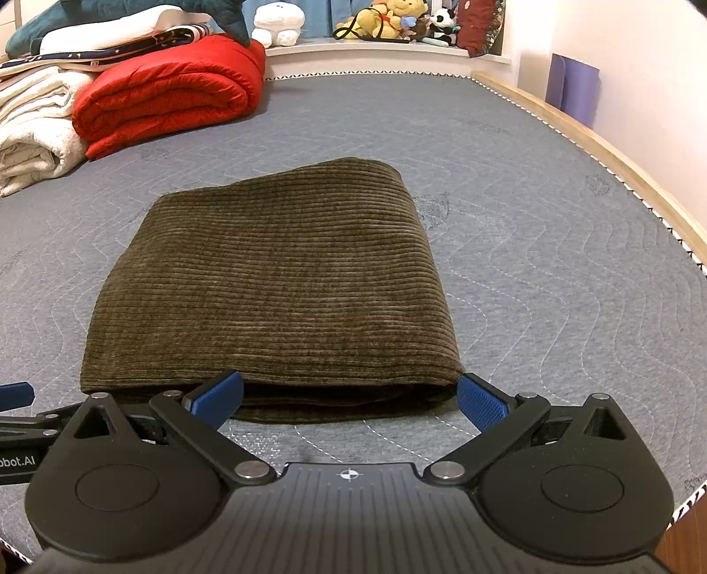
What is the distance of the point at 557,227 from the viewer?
17.04 inches

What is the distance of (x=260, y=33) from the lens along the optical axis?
105.0cm

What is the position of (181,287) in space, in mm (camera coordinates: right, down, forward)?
(-151, -10, 265)

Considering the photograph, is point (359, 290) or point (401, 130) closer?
point (359, 290)

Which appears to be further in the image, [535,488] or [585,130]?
[585,130]

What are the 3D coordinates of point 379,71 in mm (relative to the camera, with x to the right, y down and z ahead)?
(113, -998, 1203)

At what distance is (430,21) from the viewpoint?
3.759 ft

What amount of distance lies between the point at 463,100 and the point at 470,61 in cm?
51.4

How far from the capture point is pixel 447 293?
0.347m

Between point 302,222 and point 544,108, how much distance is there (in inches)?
37.99

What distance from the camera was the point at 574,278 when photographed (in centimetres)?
35.8

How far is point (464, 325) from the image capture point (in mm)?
317

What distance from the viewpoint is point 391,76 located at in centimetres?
115.0

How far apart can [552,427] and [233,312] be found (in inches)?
9.10

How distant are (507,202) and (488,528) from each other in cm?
52.4

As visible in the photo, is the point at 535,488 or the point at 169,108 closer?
the point at 535,488

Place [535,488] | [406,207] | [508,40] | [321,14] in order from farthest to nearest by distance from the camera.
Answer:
[321,14] → [508,40] → [406,207] → [535,488]

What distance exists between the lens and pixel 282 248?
303 millimetres

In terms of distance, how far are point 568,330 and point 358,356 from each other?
247 mm

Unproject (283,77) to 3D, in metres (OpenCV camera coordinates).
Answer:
(-0.306, -0.958, 1.182)

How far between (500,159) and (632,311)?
1.352 feet

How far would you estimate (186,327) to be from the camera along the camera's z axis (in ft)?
0.776

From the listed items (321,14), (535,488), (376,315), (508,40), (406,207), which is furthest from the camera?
(321,14)
